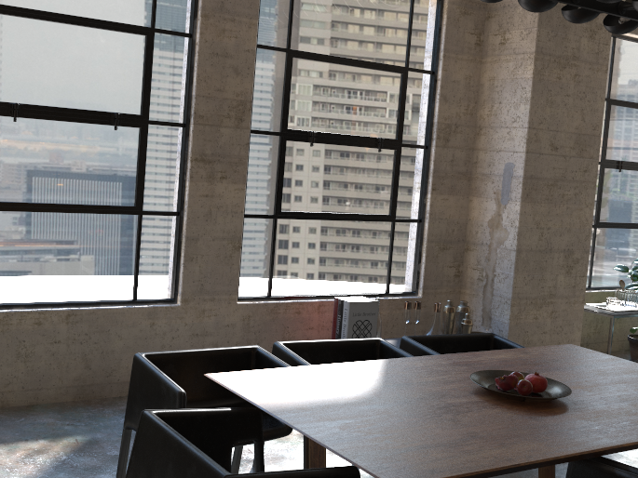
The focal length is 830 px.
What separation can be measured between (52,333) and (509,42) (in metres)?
4.30

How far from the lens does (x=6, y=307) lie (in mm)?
5157

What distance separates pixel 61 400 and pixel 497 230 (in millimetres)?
3730

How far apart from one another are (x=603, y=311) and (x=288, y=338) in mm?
3001

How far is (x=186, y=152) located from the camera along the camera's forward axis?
573cm

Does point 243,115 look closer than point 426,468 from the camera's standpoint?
No

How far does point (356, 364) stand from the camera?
4.03 metres

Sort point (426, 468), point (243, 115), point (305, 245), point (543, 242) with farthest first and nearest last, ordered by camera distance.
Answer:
point (543, 242) > point (305, 245) > point (243, 115) > point (426, 468)

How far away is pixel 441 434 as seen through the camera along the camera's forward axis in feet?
10.2

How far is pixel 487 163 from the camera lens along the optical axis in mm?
7083

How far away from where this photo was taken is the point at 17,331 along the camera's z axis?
17.0 feet

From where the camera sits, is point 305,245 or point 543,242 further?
point 543,242

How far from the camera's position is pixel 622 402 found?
3783 mm

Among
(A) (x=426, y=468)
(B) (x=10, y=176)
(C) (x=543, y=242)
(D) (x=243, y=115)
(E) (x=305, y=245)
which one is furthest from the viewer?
(C) (x=543, y=242)

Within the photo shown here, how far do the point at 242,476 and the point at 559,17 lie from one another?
5.36 meters

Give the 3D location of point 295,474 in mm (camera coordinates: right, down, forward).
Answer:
(-77, 761, 2701)

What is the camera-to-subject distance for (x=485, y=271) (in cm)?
710

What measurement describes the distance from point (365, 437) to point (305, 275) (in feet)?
11.5

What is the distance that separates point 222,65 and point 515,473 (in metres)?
3.26

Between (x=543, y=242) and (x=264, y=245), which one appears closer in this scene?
(x=264, y=245)

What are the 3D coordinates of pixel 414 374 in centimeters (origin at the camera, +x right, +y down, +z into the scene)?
(44, 63, 394)

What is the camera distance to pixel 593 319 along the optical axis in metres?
8.40

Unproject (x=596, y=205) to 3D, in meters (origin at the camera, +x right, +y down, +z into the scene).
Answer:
(2.73, -0.33, 8.33)
